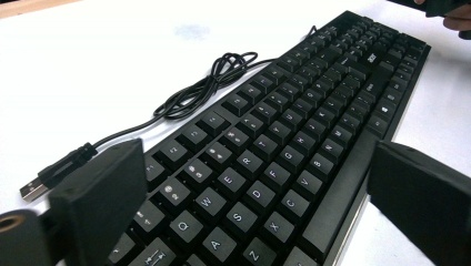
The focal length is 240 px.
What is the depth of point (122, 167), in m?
0.072
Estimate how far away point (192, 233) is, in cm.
12.5
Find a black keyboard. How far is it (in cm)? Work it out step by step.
Position in the image: (257, 171)
Edges: (193, 118), (363, 196)
Apparent size = √((363 − 193)² + (196 − 118)²) = 187 px
Actual size ≈ 13.1 cm
Distance from the camera = focal length × actual size / apparent size = 240 × 13.1 / 187 = 16.8 cm
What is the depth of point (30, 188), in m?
0.145
